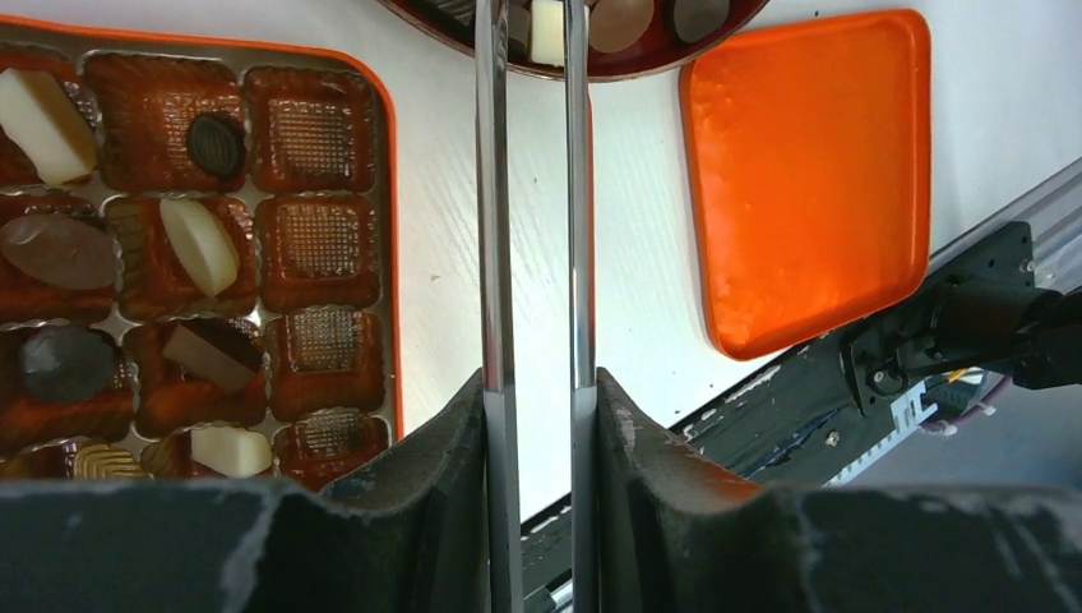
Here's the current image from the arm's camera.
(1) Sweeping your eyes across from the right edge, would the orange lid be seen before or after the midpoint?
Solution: before
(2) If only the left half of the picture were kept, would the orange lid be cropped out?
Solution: yes
